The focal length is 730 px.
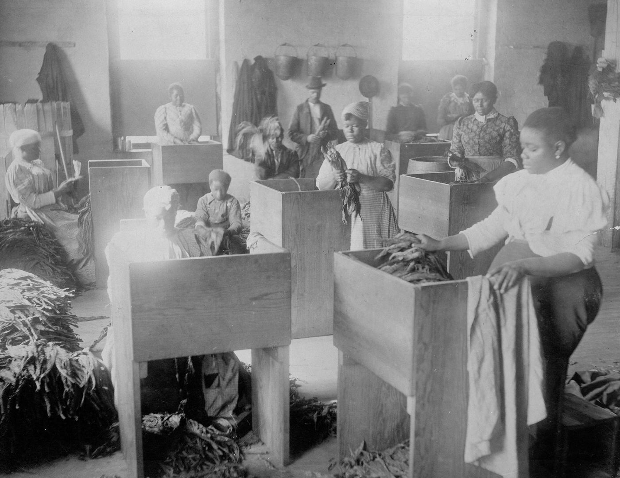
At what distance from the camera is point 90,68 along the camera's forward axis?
10.2 metres

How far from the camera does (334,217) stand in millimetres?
5020

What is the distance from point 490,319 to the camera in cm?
270

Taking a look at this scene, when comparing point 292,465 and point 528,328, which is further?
point 292,465

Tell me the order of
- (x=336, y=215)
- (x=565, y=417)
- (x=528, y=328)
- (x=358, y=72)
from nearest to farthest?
1. (x=528, y=328)
2. (x=565, y=417)
3. (x=336, y=215)
4. (x=358, y=72)

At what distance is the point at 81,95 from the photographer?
10.3 metres

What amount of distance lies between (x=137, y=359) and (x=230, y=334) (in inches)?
15.9

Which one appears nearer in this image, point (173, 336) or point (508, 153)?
point (173, 336)

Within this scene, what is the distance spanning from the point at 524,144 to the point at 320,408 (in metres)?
1.77

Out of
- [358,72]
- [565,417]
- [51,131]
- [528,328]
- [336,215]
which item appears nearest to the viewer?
[528,328]

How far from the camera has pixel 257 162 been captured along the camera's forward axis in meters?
7.22

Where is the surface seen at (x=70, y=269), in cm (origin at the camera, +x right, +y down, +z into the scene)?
(-212, 27, 646)

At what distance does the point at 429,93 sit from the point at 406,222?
289 inches

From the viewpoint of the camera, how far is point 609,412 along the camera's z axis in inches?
129

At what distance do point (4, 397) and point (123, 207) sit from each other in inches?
123

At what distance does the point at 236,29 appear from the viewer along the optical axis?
10.7m

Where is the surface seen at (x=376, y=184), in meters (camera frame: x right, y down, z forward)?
(0.47, -0.39, 5.12)

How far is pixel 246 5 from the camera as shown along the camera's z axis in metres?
10.7

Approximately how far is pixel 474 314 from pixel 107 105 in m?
8.76

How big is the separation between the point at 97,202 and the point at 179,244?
292 cm

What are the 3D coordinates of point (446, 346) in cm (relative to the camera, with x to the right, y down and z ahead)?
(51, 40, 272)

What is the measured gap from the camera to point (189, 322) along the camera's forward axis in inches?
121

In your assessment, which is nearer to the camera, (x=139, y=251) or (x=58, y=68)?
(x=139, y=251)
